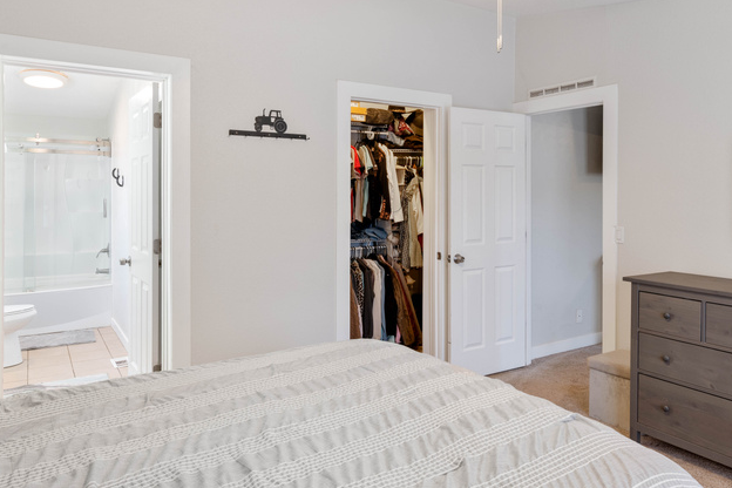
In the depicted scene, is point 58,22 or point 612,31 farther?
point 612,31

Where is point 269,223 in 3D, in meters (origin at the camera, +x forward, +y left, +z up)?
(3.17, 0.55, 0.13)

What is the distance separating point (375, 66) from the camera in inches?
136

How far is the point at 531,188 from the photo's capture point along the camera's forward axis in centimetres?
430

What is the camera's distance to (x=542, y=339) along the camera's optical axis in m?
4.43

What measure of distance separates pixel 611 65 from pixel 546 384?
219cm

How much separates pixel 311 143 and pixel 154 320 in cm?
132

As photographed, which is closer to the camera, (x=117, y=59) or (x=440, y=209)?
(x=117, y=59)

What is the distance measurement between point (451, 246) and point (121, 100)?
10.6 ft

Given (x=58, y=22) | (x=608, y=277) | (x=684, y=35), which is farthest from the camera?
(x=608, y=277)

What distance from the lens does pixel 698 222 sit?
3.05 m

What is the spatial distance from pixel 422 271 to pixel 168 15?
2.54 meters

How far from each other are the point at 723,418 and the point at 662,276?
770 mm

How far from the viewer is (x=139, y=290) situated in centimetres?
353

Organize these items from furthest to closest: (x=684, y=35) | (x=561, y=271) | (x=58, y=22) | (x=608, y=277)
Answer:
(x=561, y=271) > (x=608, y=277) > (x=684, y=35) > (x=58, y=22)

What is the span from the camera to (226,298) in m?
3.06

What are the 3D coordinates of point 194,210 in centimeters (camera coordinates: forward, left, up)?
(294, 90, 18)

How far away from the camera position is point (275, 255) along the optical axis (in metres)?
3.20

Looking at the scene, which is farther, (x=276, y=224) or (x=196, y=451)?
(x=276, y=224)

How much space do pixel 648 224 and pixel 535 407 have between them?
2.24 meters

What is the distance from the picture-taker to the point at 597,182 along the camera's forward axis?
15.3 feet

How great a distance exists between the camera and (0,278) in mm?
2575

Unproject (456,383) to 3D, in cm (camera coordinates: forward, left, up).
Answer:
(178, -30, -44)
